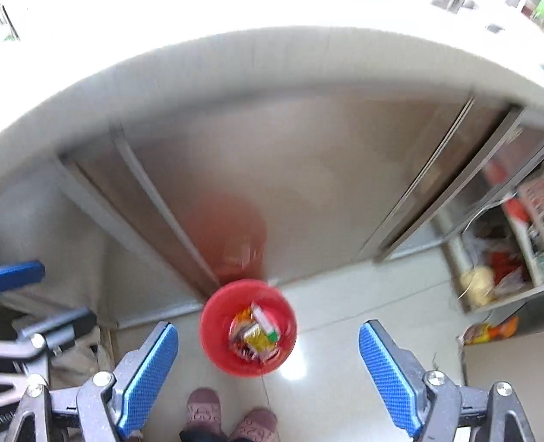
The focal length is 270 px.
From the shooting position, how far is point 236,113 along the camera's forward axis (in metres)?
0.19

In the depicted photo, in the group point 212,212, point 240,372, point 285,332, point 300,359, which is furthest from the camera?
point 300,359

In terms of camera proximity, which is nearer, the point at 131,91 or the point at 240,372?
the point at 131,91

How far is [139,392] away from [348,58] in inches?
8.16

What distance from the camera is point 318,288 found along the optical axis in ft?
2.63

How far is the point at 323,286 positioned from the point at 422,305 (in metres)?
0.37

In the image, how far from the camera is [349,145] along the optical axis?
0.891ft

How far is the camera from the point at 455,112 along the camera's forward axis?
0.25 m

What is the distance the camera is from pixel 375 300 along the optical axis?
30.77 inches

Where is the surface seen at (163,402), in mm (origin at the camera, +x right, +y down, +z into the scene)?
(-345, 560, 625)

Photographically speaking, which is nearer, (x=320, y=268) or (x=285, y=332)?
(x=285, y=332)

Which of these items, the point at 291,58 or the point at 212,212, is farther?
the point at 212,212

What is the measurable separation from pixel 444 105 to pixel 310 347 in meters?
0.71

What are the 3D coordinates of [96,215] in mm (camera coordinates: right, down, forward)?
(-186, -11, 236)

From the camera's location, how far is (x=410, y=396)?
5.7 centimetres

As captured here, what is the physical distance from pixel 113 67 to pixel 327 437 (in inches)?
35.58

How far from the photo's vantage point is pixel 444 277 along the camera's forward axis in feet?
2.66

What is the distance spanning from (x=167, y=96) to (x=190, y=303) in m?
0.65

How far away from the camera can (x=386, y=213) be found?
1.633ft

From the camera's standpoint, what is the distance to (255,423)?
0.57 meters

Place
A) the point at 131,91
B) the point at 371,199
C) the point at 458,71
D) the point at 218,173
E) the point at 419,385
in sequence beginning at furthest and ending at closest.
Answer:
the point at 371,199
the point at 218,173
the point at 458,71
the point at 131,91
the point at 419,385

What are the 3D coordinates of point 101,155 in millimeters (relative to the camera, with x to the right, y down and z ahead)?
(-135, -57, 174)

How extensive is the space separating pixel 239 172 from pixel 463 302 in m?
0.97
